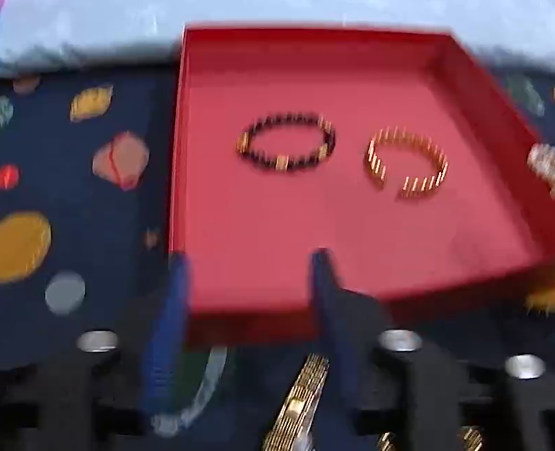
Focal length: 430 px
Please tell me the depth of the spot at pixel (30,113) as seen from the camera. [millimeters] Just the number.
301

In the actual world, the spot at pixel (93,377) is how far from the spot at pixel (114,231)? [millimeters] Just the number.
186

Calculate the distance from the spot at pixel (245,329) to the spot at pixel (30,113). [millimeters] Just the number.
260

